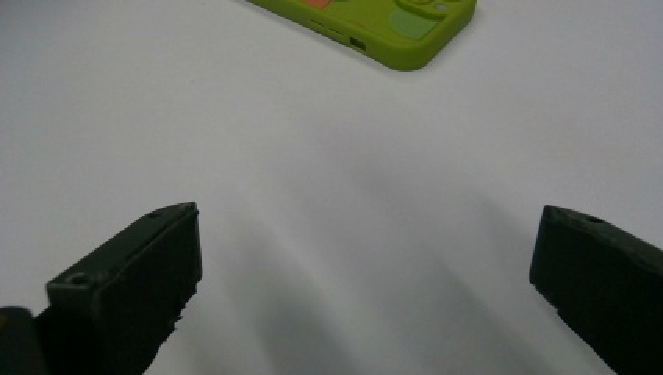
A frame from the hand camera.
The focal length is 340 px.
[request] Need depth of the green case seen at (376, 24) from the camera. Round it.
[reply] approx. 0.18 m
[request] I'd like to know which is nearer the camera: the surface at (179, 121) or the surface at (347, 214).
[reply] the surface at (347, 214)
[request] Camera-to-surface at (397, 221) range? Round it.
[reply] approx. 0.13 m
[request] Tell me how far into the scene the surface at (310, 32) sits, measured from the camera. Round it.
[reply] approx. 0.20 m
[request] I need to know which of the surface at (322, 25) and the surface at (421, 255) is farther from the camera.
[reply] the surface at (322, 25)
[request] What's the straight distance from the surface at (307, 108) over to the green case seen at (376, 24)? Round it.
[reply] approx. 0.06 m
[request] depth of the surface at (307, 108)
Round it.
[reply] approx. 0.17 m
